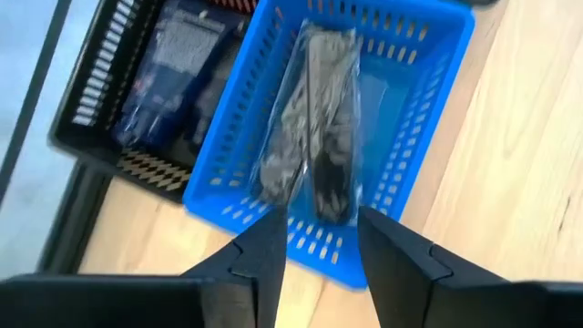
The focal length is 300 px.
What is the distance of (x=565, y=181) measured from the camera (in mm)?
182

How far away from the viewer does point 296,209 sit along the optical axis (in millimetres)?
207

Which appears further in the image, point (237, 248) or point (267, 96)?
point (267, 96)

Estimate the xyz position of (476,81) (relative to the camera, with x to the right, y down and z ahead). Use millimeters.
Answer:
(122, -57, 196)

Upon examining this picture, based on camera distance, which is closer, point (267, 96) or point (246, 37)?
point (246, 37)

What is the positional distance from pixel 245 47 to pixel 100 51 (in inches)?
4.33

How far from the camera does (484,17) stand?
197mm

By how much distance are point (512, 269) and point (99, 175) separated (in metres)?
0.301

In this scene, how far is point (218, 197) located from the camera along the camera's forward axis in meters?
0.184

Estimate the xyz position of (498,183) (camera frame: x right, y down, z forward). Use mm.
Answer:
(132, 11, 189)

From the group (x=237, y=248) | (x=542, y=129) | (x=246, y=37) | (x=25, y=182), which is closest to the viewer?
(x=237, y=248)

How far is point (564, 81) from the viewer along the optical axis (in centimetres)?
18.6

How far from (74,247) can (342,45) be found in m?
0.252

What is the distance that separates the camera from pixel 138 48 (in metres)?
0.213

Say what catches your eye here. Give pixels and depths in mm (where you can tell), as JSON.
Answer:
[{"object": "clear crinkly packet", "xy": [313, 128]}, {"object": "blue bin", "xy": [437, 63], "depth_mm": 165}]

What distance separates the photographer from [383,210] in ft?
0.538

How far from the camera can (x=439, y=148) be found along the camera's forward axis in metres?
0.198

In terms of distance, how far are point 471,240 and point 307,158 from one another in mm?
119
